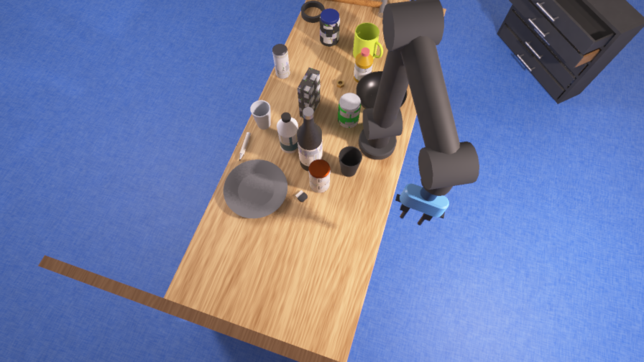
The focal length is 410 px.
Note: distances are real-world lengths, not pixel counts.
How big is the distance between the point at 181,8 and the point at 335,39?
1.444 meters

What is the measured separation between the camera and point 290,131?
4.225ft

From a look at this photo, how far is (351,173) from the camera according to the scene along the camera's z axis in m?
1.335

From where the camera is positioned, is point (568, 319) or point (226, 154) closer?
point (568, 319)

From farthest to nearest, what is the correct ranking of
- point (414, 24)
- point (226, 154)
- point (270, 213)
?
point (226, 154) > point (270, 213) > point (414, 24)

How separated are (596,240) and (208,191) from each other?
1873 millimetres

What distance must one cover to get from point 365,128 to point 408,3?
1.631ft

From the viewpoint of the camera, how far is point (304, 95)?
1334 mm

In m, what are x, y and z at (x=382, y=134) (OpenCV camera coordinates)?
(0.188, -0.144, 1.267)

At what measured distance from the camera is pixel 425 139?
0.918 meters

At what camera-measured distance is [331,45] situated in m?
1.587

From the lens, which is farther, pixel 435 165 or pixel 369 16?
pixel 369 16

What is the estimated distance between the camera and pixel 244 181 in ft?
4.453

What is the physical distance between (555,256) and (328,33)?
4.726 feet

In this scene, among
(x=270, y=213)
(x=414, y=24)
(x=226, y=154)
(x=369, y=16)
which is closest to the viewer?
(x=414, y=24)

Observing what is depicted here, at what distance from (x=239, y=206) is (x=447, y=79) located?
1.544 m

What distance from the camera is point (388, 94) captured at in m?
1.080

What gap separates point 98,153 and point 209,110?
1.993ft

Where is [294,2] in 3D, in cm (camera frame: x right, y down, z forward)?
(-17.3, -111.7, 255.9)

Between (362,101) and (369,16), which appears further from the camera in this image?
(369,16)

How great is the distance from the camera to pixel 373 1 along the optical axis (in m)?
1.663

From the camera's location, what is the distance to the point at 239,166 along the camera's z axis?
1.364 metres

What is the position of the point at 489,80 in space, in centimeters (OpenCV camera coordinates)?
(94.9, -57.1, 231.2)
